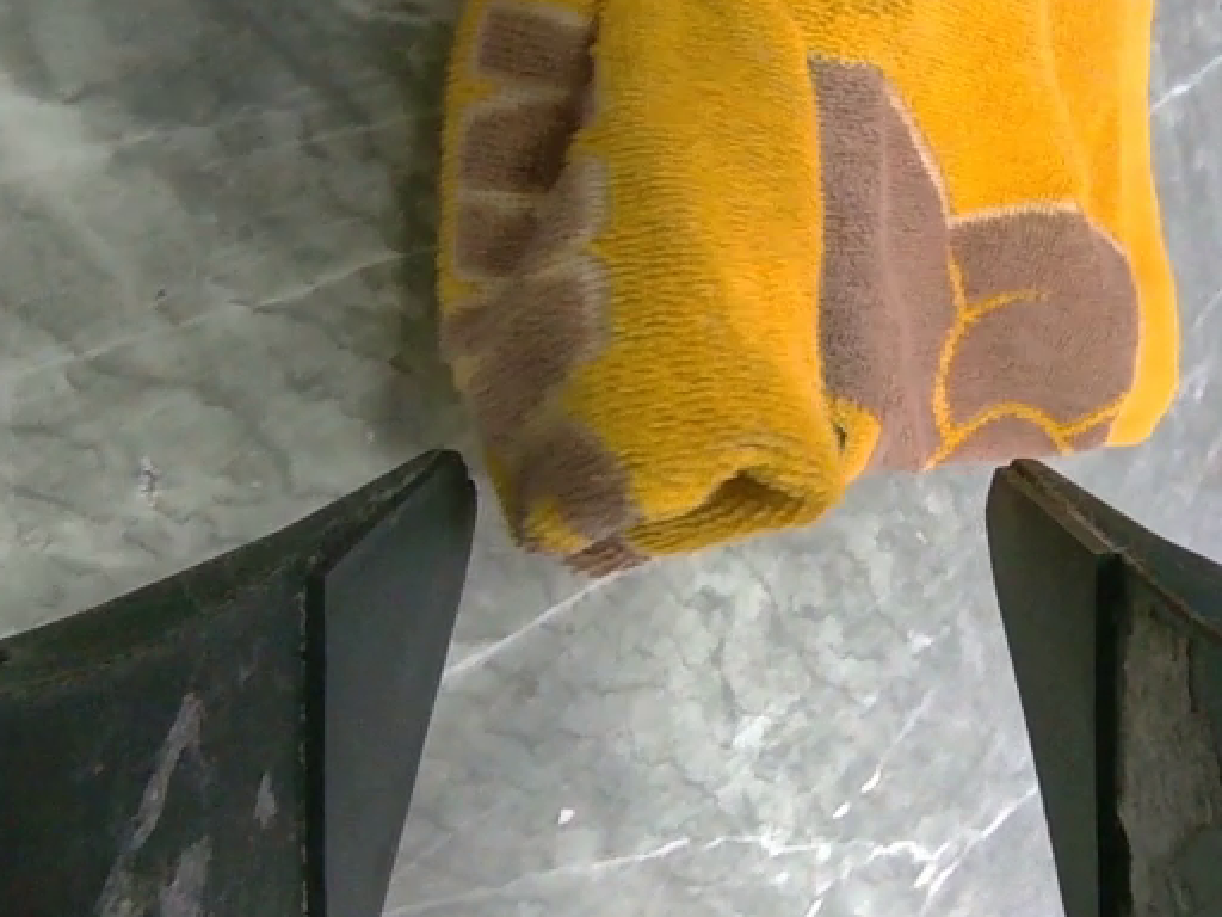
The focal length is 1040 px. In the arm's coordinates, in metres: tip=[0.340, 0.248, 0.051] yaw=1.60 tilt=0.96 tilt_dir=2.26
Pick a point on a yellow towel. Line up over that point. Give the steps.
Yellow towel: pixel (810, 273)
Going straight down, the gripper lands at: (534, 400)
Error right in the image ≈ 0.010 m
Error up in the image ≈ 0.031 m
Image right, in the arm's axes = (cos(yaw), sin(yaw)) = (cos(1.60), sin(1.60)) = (-0.029, 1.000)
Image up, in the arm's axes = (-sin(yaw), cos(yaw)) = (-1.000, -0.029)
Move = error right × image right + error up × image up = 0.010 × (-0.029, 1.000) + 0.031 × (-1.000, -0.029) = (-0.031, 0.009) m
Target = tip + move = (0.340, 0.248) + (-0.031, 0.009) = (0.309, 0.257) m
Length of the move = √((-0.031)² + 0.009²) = 0.032 m
Lined up to begin with (within 0.02 m)? 0.032 ≥ 0.02, so no
